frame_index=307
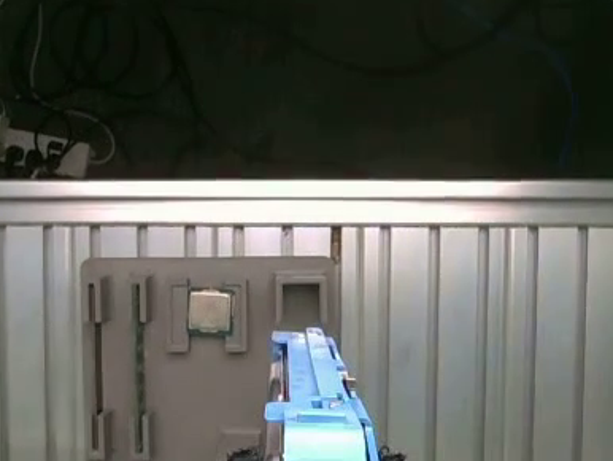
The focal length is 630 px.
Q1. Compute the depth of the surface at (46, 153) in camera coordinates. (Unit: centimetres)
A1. about 131.0 centimetres

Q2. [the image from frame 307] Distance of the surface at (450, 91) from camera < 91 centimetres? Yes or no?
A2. no

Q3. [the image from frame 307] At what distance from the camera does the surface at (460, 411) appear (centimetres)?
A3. about 52.0 centimetres

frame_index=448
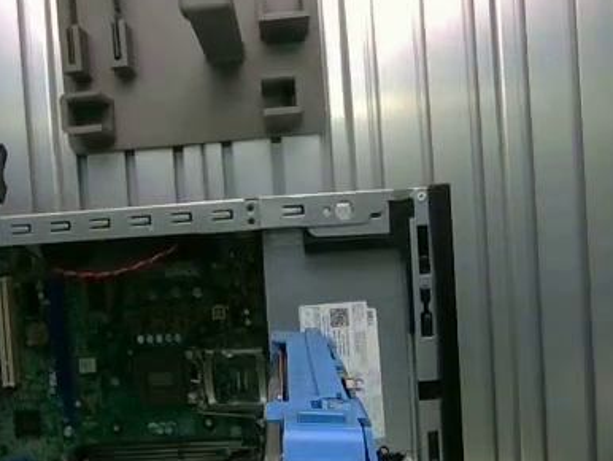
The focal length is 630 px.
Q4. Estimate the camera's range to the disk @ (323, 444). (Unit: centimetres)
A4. about 12.7 centimetres

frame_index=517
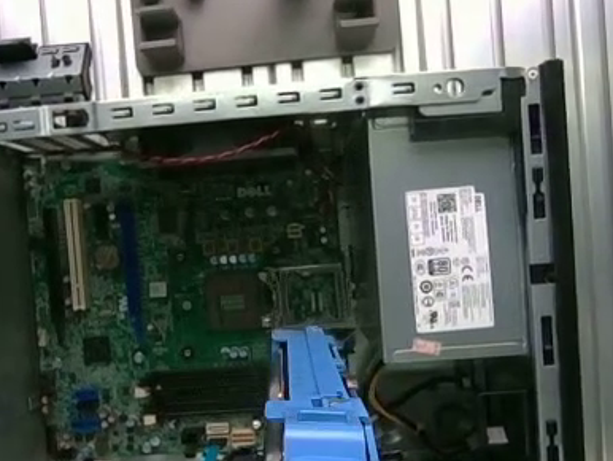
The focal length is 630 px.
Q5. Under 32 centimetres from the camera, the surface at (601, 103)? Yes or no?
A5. no

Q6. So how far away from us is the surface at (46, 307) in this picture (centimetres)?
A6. about 48.1 centimetres

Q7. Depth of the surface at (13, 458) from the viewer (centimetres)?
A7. about 41.2 centimetres

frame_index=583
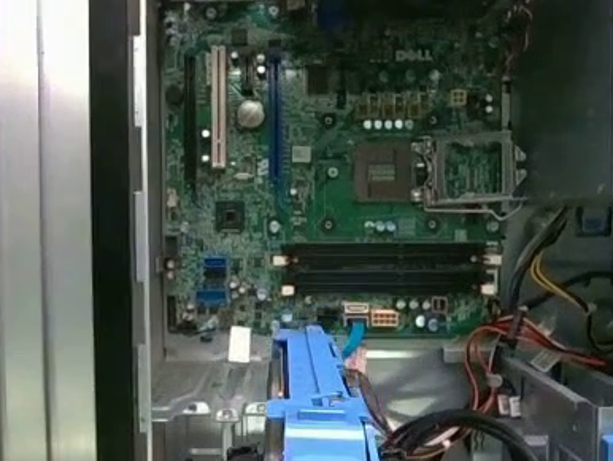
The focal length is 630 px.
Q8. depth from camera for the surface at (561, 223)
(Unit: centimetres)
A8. about 44.7 centimetres

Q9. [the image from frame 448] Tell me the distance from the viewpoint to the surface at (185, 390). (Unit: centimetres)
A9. about 48.6 centimetres

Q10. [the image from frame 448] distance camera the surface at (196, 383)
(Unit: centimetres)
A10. about 48.6 centimetres

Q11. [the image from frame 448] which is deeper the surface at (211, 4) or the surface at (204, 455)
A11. the surface at (204, 455)

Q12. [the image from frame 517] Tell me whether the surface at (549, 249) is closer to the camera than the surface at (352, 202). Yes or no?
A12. yes

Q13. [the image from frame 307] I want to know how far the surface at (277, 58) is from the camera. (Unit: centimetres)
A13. about 135.1 centimetres

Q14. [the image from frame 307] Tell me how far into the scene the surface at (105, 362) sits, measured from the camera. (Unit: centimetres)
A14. about 50.2 centimetres

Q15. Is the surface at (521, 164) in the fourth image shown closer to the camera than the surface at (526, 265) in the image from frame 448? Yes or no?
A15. yes

